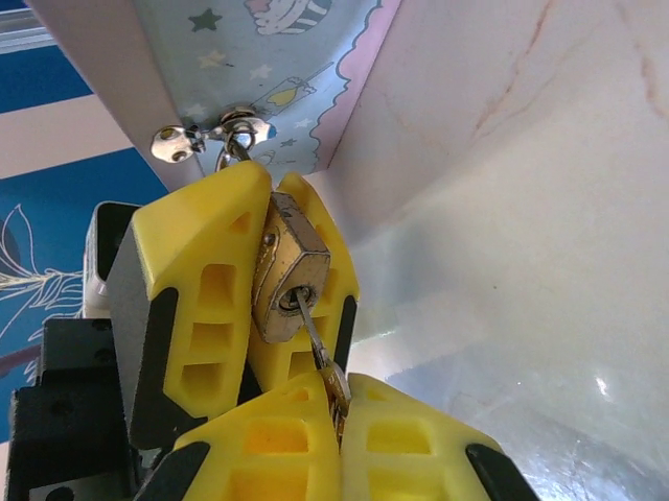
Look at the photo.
### how far away is the surface at (350, 401) from the surface at (349, 160)
In cm, please.
about 11.8 cm

### Taking the surface at (144, 254) as the reference, how far behind it is the surface at (87, 409) in depth? In cm, please.
about 2.2 cm

### How much farther off is the surface at (349, 160) than the surface at (305, 200)? In cm, please.
about 6.7 cm

### Given the surface at (515, 370) and the surface at (350, 401), return the one closer to the camera.
the surface at (350, 401)

